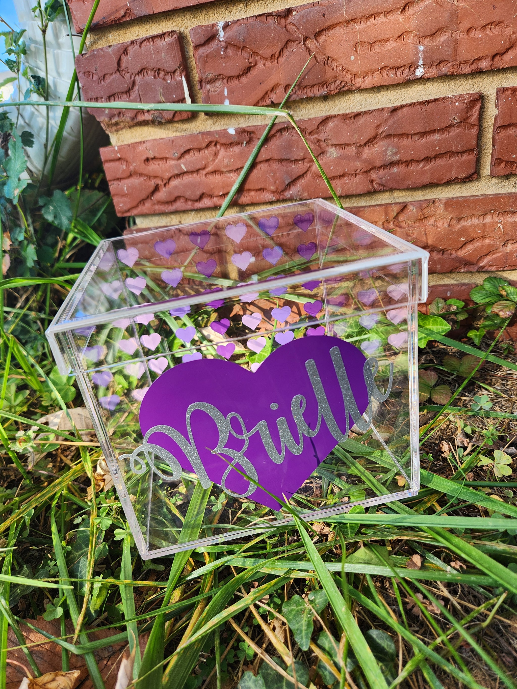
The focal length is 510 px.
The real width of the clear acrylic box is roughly 13 cm.
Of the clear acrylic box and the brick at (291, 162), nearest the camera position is the clear acrylic box.
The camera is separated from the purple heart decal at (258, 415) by 20 cm.
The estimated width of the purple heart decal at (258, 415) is 9 cm.
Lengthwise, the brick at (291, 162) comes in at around 21 cm.
